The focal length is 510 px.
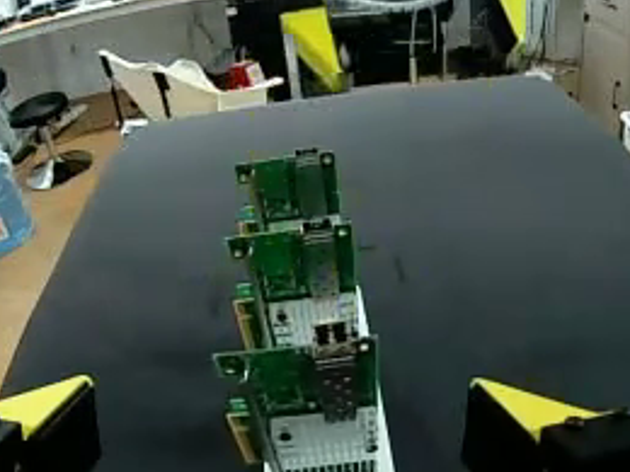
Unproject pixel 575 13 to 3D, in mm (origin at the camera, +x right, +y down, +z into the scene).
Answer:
(1250, -1018, 2014)

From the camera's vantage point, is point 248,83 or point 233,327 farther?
point 248,83

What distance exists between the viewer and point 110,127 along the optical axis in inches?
107.17

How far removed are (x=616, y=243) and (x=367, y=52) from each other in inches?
80.79

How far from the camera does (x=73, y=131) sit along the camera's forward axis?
8.968ft

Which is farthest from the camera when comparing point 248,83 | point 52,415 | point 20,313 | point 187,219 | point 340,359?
point 248,83

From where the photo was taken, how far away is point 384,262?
1.490ft

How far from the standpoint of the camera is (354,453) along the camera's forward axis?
0.23 meters

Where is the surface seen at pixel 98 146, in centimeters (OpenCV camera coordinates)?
(-114.7, -46.7, 250.1)

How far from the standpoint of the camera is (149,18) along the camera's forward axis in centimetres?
279.2

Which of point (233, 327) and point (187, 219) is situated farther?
point (187, 219)

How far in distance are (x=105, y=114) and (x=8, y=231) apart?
1297mm

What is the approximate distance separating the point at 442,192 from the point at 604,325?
0.756 feet

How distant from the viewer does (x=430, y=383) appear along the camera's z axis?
0.35m

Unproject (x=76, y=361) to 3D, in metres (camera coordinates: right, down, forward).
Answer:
(-0.199, 0.109, 0.388)

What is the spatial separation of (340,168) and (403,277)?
0.20 metres

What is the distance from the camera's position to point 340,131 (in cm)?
66.7

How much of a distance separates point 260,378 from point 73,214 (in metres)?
2.05

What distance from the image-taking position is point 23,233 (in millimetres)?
1830

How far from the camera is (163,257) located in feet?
1.61

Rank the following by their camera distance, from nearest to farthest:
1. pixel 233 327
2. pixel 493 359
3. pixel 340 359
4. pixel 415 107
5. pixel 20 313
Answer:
pixel 340 359 < pixel 493 359 < pixel 233 327 < pixel 415 107 < pixel 20 313

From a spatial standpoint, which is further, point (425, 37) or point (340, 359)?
point (425, 37)

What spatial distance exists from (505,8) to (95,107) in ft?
10.42
